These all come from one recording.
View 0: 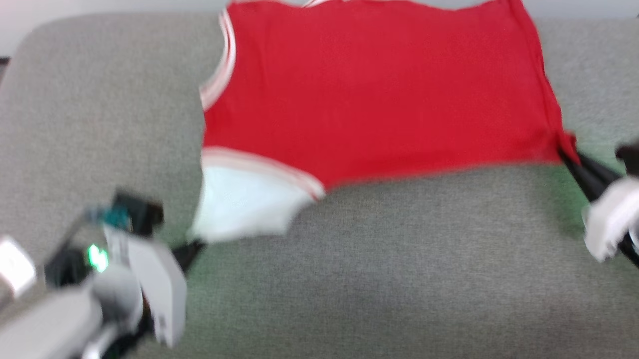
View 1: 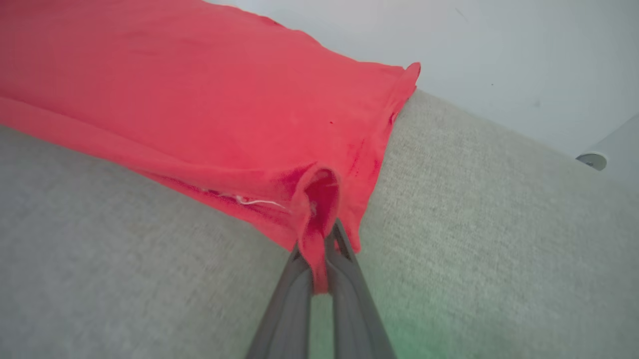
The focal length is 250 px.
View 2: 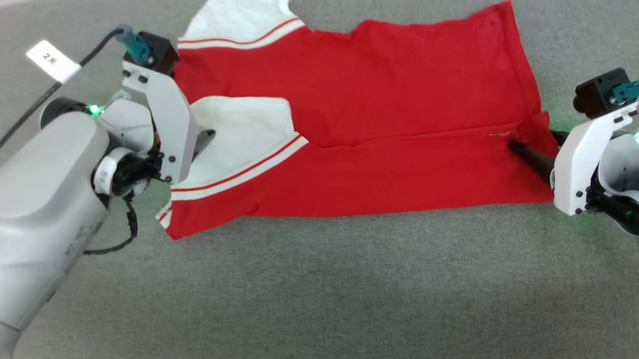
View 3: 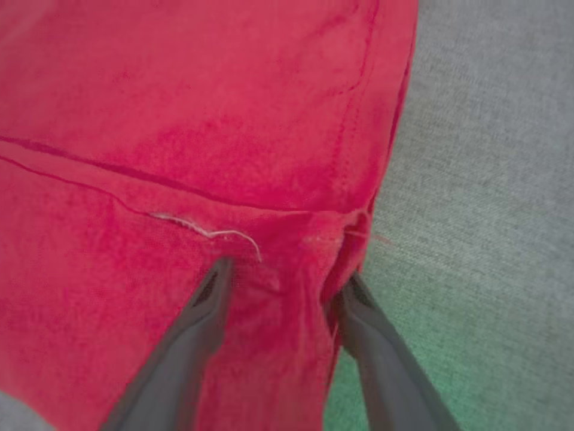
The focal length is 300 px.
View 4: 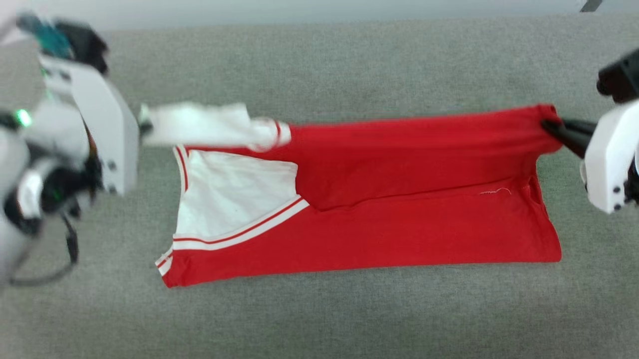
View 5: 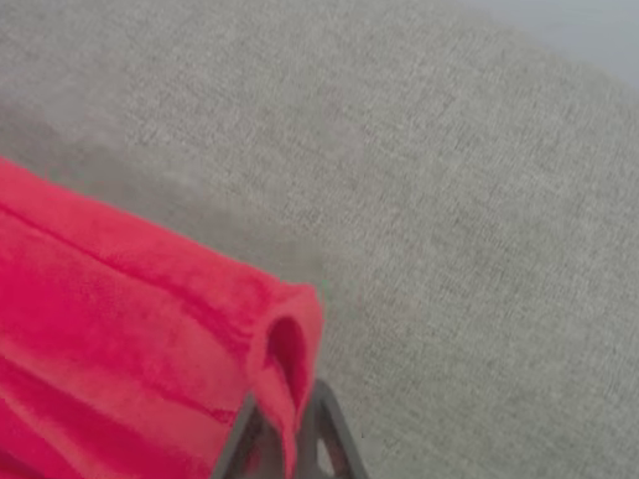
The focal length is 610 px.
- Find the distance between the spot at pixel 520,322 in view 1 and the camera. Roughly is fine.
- 118mm.
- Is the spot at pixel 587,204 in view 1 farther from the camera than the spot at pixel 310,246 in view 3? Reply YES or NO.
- YES.
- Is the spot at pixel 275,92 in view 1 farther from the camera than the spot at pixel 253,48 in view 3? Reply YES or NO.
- YES.
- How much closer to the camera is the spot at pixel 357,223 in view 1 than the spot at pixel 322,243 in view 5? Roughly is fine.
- 78mm.
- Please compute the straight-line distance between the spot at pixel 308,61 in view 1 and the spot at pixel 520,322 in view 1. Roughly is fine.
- 231mm.
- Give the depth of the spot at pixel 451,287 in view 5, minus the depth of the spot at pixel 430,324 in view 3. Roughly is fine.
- 115mm.
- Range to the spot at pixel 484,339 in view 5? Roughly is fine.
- 207mm.
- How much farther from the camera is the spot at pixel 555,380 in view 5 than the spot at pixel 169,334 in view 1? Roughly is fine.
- 106mm.
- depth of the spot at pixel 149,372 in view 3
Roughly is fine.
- 61mm.
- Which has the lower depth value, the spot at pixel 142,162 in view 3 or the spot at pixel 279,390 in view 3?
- The spot at pixel 279,390 in view 3.
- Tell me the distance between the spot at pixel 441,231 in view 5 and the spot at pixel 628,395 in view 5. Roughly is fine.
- 83mm.
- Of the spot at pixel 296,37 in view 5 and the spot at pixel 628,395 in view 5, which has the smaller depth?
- The spot at pixel 628,395 in view 5.
